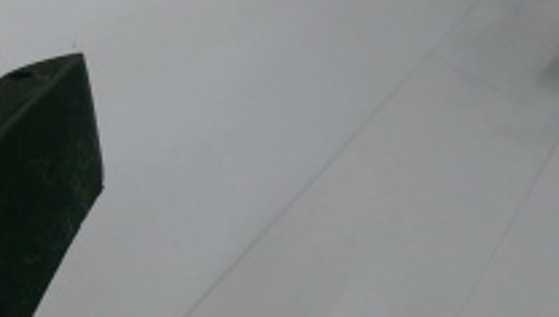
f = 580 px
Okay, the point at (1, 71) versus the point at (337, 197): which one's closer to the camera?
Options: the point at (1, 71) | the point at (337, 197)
the point at (337, 197)
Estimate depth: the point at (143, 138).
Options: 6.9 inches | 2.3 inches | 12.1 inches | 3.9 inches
12.1 inches
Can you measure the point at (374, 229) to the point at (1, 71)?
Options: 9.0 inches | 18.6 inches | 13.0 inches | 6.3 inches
9.0 inches
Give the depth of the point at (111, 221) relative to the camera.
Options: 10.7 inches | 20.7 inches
10.7 inches
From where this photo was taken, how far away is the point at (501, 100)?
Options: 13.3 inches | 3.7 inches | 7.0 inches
13.3 inches
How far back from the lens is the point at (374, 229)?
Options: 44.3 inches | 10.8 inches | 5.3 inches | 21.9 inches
10.8 inches
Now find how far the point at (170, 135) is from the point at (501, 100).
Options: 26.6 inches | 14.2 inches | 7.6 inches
7.6 inches
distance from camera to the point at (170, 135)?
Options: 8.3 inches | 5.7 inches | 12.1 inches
12.1 inches
